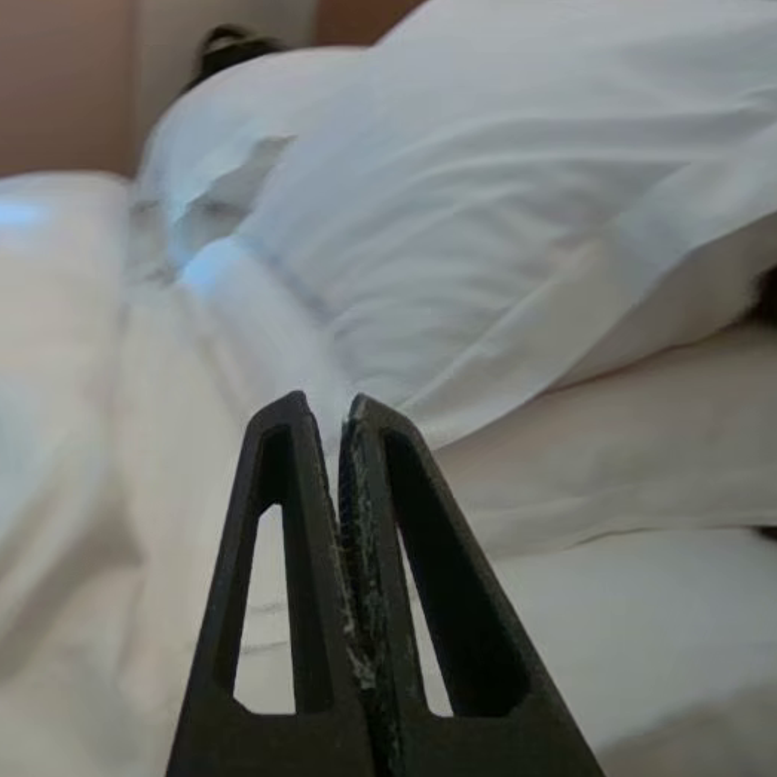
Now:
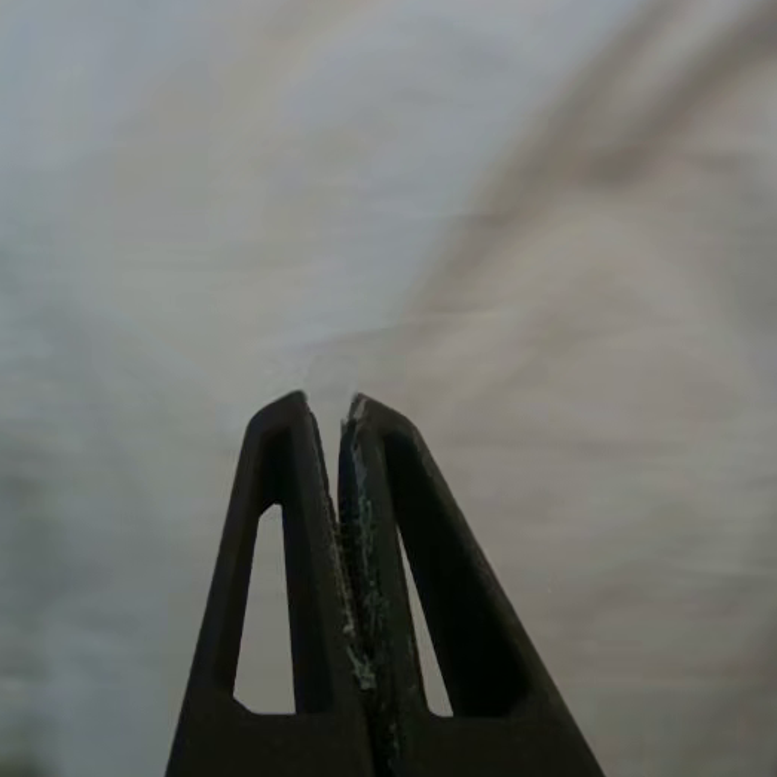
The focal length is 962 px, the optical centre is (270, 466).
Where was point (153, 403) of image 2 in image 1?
out of view
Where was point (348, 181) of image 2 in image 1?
out of view
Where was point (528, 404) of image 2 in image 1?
out of view
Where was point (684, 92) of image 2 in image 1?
[33, 613]
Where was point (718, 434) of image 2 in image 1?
out of view
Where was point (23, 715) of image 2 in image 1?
out of view
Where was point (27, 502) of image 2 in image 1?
out of view
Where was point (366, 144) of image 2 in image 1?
out of view
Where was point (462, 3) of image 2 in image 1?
out of view
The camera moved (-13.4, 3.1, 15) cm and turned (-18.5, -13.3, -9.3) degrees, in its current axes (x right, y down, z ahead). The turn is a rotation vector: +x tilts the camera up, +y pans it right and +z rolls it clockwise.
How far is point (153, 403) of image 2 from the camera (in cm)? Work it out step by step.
In image 1: out of view, so can't triangulate
Depth by eye ~ 28.6 cm
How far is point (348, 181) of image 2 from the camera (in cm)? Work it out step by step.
In image 1: out of view, so can't triangulate
Depth by eye ~ 29.1 cm
